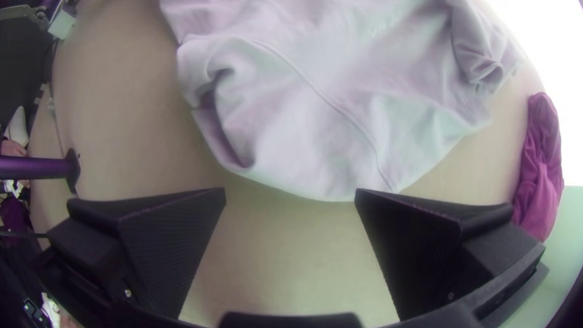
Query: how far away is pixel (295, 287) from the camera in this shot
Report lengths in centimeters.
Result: 17.7 cm.
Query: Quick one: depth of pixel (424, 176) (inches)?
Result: Maybe 6.8 in.
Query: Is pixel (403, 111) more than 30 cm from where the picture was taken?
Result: no
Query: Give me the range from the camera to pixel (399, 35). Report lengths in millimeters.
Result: Roughly 168 mm from the viewpoint.
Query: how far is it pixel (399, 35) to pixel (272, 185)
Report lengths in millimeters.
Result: Roughly 192 mm in a straight line.
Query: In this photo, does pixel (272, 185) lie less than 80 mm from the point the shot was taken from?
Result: no
